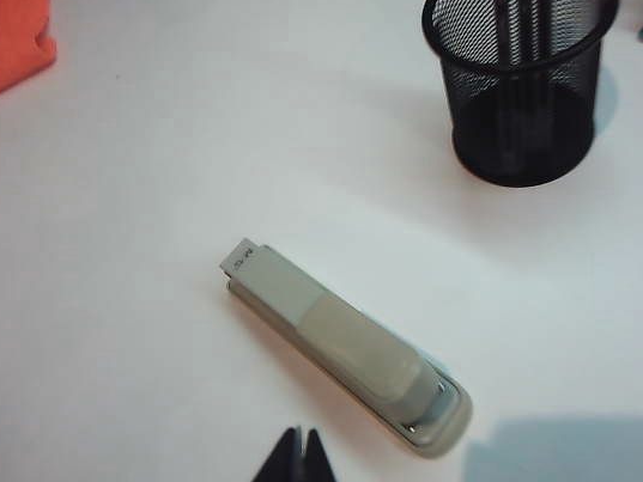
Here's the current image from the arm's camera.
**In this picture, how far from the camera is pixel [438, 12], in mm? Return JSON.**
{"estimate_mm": 280}

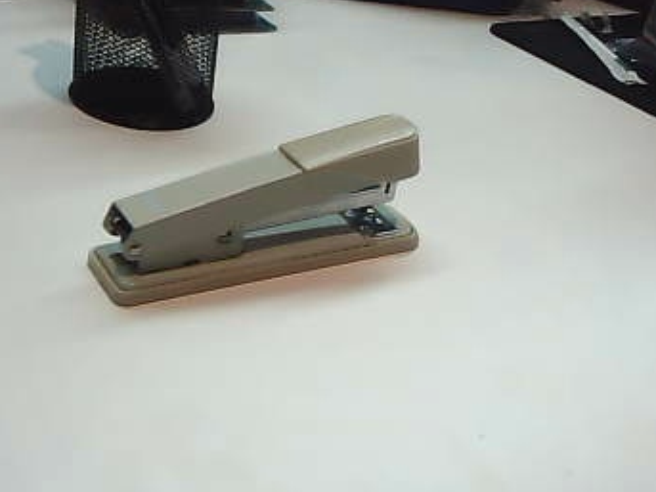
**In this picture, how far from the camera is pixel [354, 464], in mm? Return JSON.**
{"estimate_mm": 299}

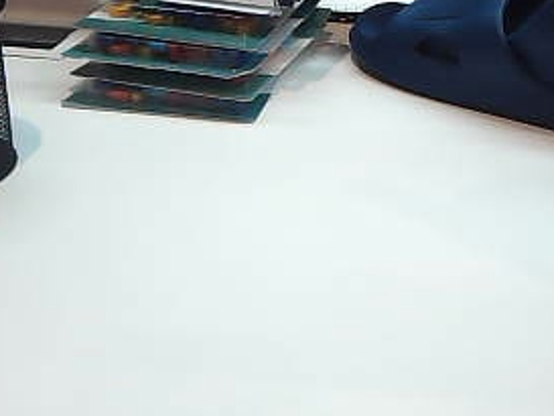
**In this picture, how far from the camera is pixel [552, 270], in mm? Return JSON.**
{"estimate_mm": 441}

